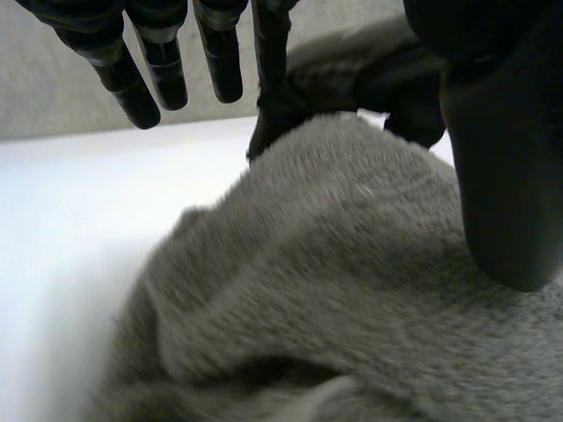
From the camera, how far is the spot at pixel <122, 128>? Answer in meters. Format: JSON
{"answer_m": 0.67}
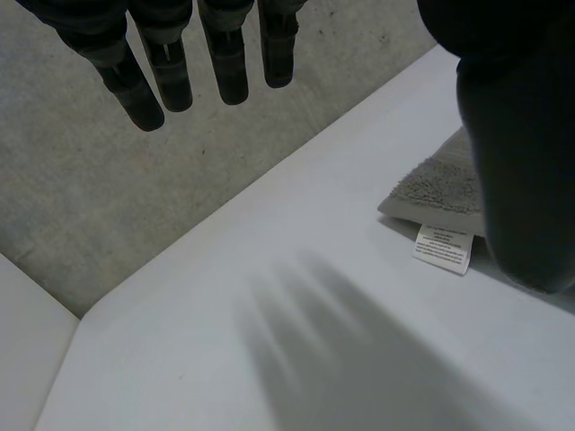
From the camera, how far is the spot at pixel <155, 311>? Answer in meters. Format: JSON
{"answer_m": 0.45}
